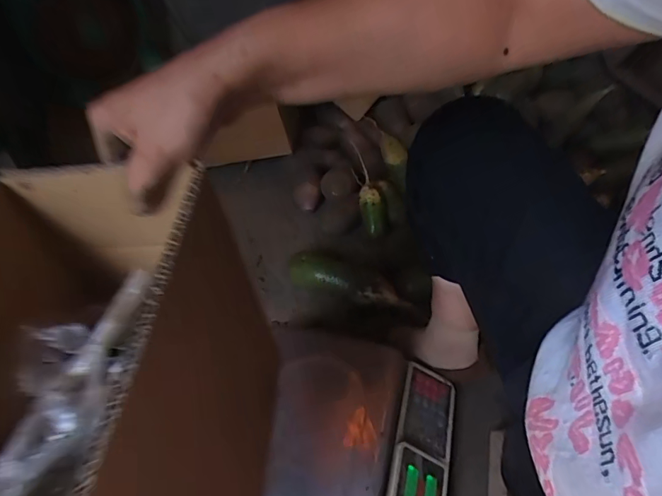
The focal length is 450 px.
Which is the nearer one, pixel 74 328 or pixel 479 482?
pixel 74 328

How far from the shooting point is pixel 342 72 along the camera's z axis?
294 millimetres

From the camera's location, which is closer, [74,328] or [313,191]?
[74,328]

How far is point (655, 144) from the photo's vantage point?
258 mm

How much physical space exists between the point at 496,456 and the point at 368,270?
381 mm

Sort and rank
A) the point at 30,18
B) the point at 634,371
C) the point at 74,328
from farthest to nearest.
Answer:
the point at 30,18 > the point at 74,328 > the point at 634,371

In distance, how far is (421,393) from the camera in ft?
2.27

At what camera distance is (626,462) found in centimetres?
22.7

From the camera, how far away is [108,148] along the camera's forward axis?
27.8cm

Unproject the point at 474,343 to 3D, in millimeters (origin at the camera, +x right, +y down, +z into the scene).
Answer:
(220, 147, 687)

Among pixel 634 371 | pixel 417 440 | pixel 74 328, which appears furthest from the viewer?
pixel 417 440

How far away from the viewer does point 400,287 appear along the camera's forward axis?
0.84 meters

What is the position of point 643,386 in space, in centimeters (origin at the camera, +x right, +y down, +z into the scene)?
(16.1, 7.1, 23.0)

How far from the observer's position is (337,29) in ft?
0.90

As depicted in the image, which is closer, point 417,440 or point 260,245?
point 417,440

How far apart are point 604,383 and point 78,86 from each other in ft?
4.13

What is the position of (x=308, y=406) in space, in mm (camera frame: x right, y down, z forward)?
(-32, 227, 639)

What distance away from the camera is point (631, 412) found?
0.762 feet

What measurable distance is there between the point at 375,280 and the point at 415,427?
0.882ft

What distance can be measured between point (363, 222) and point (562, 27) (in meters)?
0.72

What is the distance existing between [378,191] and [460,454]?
1.870 feet

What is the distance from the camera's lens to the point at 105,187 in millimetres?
301

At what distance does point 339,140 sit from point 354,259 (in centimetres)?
40.8
